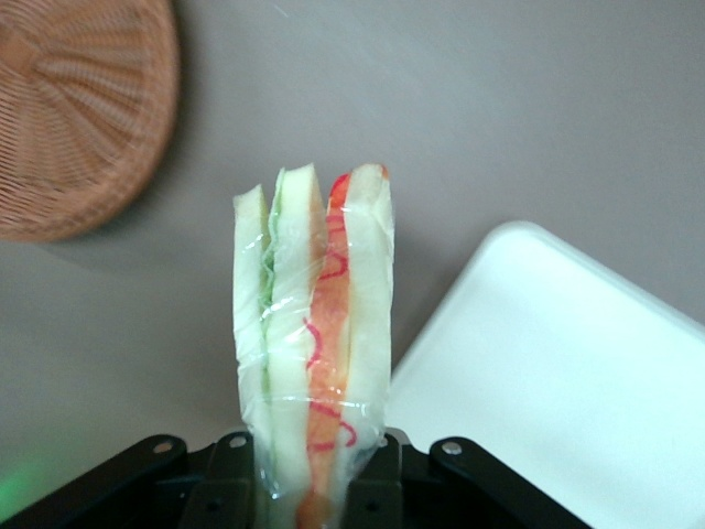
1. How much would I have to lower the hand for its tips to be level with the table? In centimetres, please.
23.7
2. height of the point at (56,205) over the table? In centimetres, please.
2.8
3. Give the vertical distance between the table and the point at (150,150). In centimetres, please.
5.5
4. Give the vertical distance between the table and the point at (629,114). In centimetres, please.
0.0
